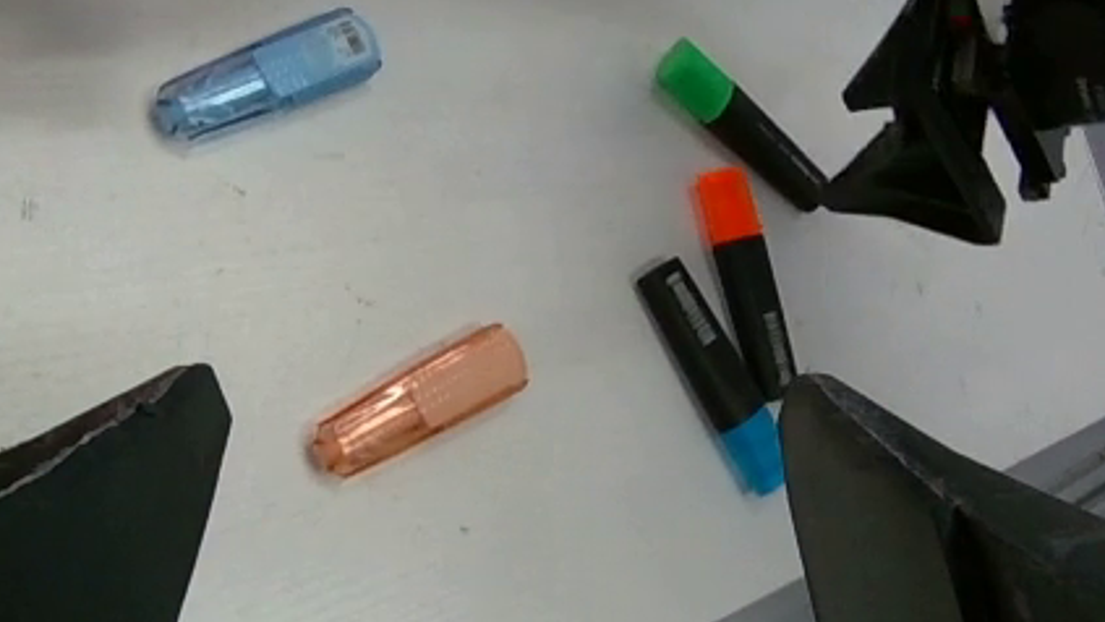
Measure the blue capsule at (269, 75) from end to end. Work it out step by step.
Physical size ≈ 8.5 cm
Edges: (152, 118), (376, 37)
Size in the image = √((376 - 152)² + (118 - 37)²) = 238 px
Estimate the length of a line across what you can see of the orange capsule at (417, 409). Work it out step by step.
Physical size ≈ 2.4 cm
Edges: (398, 372), (430, 435)
Size in the image = √((430 - 398)² + (435 - 372)²) = 71 px
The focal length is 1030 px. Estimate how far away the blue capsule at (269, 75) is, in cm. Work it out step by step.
Distance from the camera = focal length × physical size / size in the image = 1030 × 8.5 / 238 = 36.8 cm
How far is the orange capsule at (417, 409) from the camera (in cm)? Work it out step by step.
Distance from the camera = focal length × physical size / size in the image = 1030 × 2.4 / 71 = 34.8 cm
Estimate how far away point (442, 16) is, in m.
0.411
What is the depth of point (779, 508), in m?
0.446
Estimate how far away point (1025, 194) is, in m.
0.396
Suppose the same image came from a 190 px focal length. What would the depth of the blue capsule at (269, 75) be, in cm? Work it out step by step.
Distance from the camera = focal length × physical size / size in the image = 190 × 8.5 / 238 = 6.8 cm
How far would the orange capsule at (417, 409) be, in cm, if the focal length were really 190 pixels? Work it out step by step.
Distance from the camera = focal length × physical size / size in the image = 190 × 2.4 / 71 = 6.4 cm
